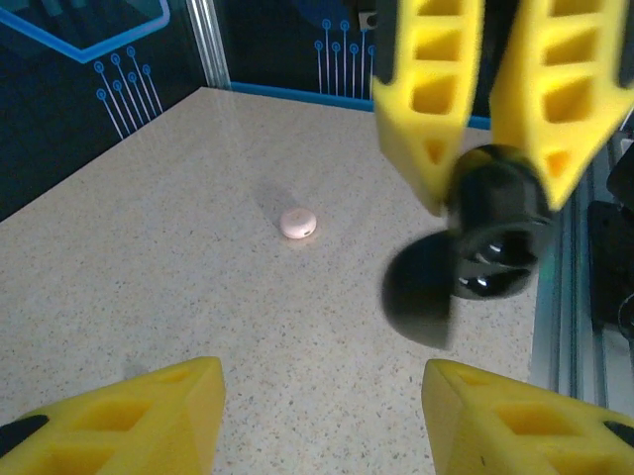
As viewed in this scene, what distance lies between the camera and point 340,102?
77.9 centimetres

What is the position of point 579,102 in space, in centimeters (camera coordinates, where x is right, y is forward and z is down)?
(6.3, 9.2, -3.3)

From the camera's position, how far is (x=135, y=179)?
2.013 ft

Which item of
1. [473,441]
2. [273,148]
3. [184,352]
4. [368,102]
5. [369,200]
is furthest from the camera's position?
[368,102]

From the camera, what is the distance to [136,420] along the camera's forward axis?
2.70 inches

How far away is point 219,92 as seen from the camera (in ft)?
2.72

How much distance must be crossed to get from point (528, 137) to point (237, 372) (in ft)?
1.11

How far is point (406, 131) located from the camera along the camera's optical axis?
9.7 cm

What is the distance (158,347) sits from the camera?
39.2 cm

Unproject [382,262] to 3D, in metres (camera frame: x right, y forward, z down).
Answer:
(0.077, 0.454, 0.030)

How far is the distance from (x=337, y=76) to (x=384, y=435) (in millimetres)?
667

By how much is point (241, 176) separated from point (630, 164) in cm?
47.7

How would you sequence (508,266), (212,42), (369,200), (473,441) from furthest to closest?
(212,42), (369,200), (508,266), (473,441)

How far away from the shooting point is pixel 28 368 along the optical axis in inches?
15.13

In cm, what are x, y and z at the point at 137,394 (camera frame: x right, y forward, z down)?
(-3.3, 7.0, 2.9)

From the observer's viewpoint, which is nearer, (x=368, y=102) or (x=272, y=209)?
(x=272, y=209)

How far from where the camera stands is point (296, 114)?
736 mm

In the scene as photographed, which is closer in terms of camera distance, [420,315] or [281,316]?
[420,315]

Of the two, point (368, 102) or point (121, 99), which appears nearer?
point (121, 99)

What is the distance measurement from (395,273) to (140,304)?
1.357 feet

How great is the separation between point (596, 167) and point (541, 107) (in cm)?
58.5

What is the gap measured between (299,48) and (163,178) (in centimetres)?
38.6

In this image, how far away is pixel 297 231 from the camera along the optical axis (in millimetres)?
481
